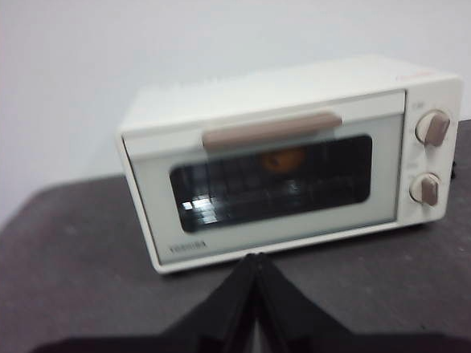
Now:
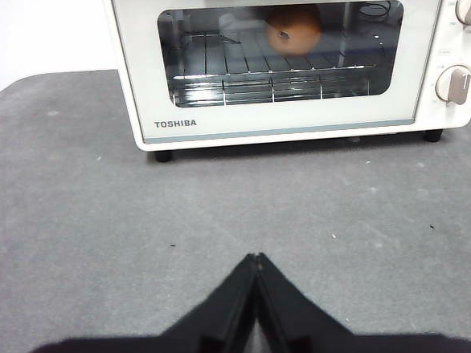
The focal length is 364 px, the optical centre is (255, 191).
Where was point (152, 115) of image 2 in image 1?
[167, 243]
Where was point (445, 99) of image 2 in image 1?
[420, 200]
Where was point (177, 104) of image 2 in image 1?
[188, 231]
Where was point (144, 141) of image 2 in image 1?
[160, 263]
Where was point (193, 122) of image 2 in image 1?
[202, 243]
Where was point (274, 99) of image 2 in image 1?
[271, 215]
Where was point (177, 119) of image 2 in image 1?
[188, 243]
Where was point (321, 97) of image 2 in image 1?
[313, 208]
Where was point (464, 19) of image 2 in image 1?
[424, 140]
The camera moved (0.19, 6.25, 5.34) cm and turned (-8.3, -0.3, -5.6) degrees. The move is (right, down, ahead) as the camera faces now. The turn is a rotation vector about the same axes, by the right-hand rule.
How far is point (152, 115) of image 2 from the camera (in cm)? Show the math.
In image 1: (167, 243)
Lens distortion: small
Corrected for the turn = (167, 243) rotated by (8.3, 0.3, 5.6) degrees = (168, 181)
Parallax in y = 181 - 115 = 66 px
Pixels from centre = 181 - 191 = -10 px
Depth = (focal length · move down - pixels from centre · move ahead) / parallax = (364 · 6.25 - (-10) · 5.34) / 66 = (2275 - (-53.4)) / 66 = 2328.4 / 66 = 35.3 cm
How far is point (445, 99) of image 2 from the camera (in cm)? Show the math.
In image 1: (420, 200)
Lens distortion: small
Corrected for the turn = (420, 200) rotated by (8.3, 0.3, 5.6) degrees = (424, 163)
Parallax in y = 163 - 99 = 64 px
Pixels from centre = 163 - 191 = -28 px
Depth = (focal length · move down - pixels from centre · move ahead) / parallax = (364 · 6.25 - (-28) · 5.34) / 64 = (2275 - (-149.52)) / 64 = 2424.52 / 64 = 37.9 cm
